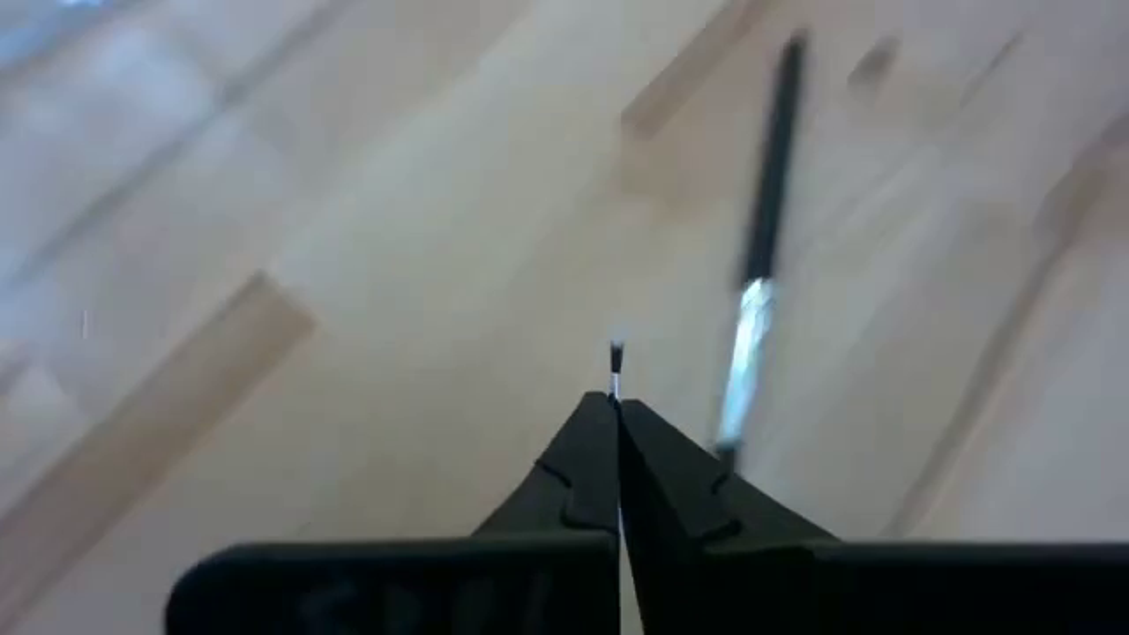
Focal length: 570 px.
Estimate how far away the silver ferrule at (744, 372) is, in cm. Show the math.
True size ≈ 4.5 cm
Edges: (731, 445), (761, 278)
Size in pixels = √((761 - 731)² + (445 - 278)²) = 170 px
Depth = focal length × true size / size in pixels = 570 × 4.5 / 170 = 15.1 cm
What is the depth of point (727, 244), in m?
0.155
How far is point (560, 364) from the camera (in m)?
0.145
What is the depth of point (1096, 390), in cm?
14.4
